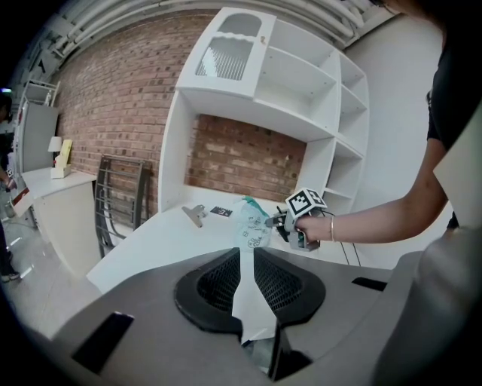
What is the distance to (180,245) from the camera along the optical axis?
0.994 ft

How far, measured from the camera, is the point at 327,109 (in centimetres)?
44.7

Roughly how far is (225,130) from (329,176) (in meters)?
0.806

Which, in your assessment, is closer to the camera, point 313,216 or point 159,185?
point 313,216

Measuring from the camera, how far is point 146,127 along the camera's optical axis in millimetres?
578

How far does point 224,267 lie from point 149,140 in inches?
36.06

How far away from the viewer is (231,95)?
1.133 feet

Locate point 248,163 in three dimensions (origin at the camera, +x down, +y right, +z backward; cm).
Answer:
(-18.6, 3.0, -72.8)

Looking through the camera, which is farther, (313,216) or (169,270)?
(313,216)

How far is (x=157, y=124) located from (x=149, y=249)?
0.770 m

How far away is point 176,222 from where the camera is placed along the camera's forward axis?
40.4 cm

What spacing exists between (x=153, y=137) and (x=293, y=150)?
3.157 ft

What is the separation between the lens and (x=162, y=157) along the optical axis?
37.6 cm

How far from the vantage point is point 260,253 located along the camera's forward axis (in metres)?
0.095

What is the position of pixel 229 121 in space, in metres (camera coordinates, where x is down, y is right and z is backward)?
(-0.438, -0.089, -0.645)

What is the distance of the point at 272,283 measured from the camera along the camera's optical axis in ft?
0.239

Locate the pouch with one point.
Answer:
(252, 226)

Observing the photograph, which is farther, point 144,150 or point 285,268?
point 144,150
